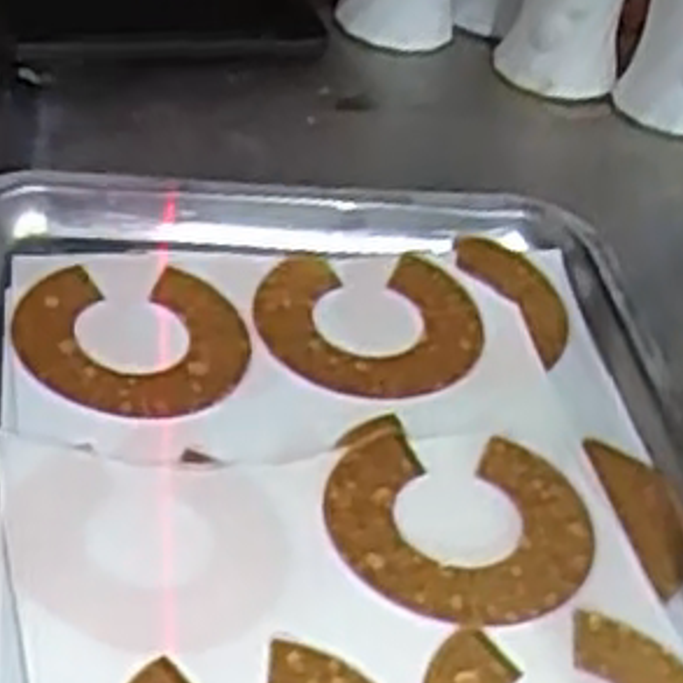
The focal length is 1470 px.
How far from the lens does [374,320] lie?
1.848 ft

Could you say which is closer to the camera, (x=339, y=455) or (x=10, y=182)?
(x=339, y=455)

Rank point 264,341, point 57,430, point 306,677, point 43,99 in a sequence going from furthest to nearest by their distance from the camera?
point 43,99 → point 264,341 → point 57,430 → point 306,677

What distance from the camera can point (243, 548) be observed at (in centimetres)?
45.7

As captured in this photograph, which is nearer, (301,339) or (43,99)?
(301,339)

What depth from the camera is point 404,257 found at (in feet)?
1.931

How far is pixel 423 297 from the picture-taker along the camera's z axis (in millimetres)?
576

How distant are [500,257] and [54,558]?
0.776ft

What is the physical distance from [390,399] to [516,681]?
0.406 ft

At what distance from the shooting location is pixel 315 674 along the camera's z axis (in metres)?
0.428

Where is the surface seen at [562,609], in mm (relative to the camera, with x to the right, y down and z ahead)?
(66, 81, 460)

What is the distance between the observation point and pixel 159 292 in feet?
1.805

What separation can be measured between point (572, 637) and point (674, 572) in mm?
45

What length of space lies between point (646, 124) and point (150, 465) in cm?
34.8

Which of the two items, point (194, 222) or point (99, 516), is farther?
point (194, 222)

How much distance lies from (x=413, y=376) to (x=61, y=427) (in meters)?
0.132

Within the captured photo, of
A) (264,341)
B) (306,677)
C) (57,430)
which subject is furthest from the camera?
(264,341)

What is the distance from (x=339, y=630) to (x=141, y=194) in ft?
0.680

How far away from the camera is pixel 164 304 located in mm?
546

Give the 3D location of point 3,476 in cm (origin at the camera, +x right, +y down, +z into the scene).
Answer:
(-10.7, 4.3, 46.0)

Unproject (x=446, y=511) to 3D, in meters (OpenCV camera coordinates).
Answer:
(0.034, 0.055, 0.488)

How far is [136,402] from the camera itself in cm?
50.0

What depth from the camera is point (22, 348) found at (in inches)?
19.95
